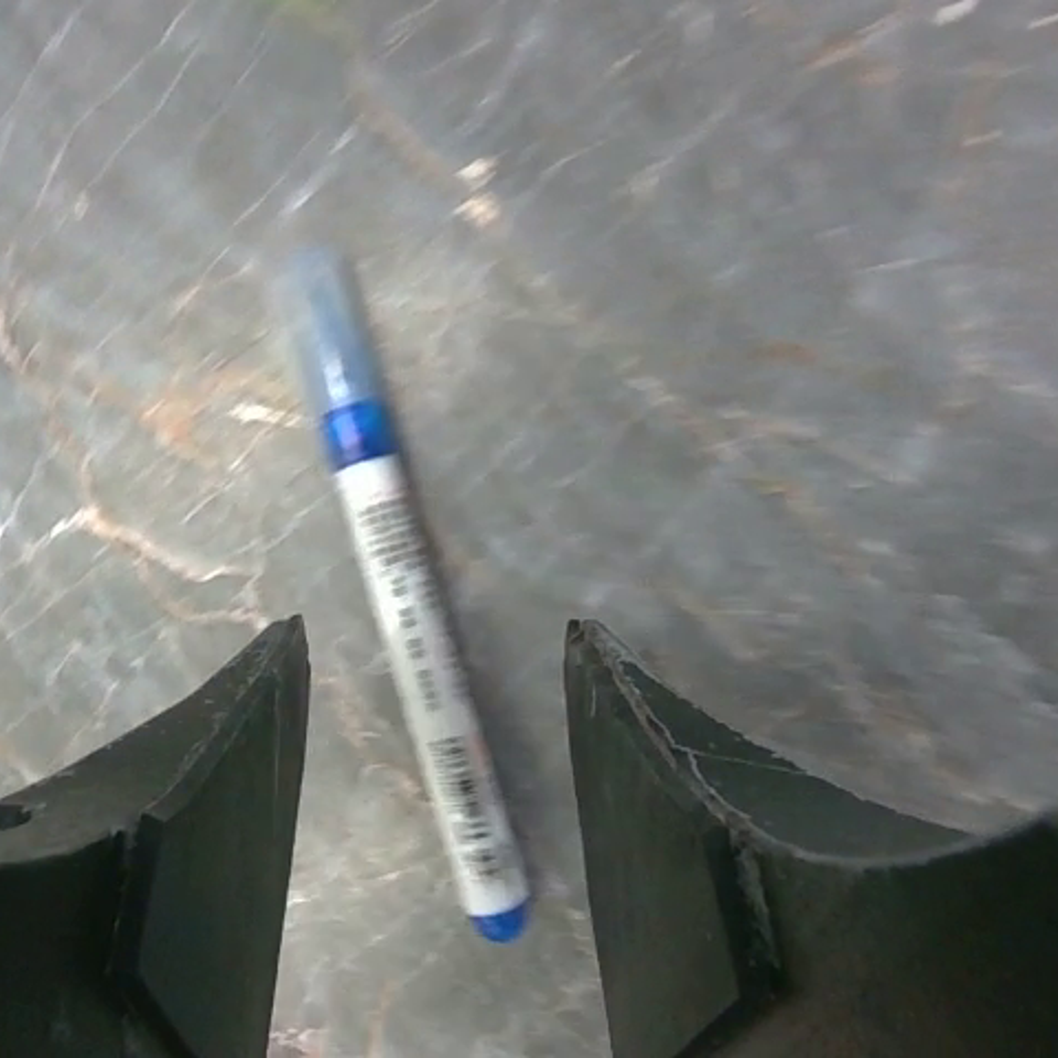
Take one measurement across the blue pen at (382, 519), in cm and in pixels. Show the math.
Real size ≈ 13.7 cm
Endpoints: (305, 250), (504, 940)
Apparent size = √((504 − 305)² + (940 − 250)²) = 718 px
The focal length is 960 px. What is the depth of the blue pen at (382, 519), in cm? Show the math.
Depth = focal length × real size / apparent size = 960 × 13.7 / 718 = 18.3 cm
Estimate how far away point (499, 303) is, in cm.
18.2
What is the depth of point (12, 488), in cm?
19.8
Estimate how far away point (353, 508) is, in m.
0.178
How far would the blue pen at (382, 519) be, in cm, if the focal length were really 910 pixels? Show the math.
Depth = focal length × real size / apparent size = 910 × 13.7 / 718 = 17.4 cm
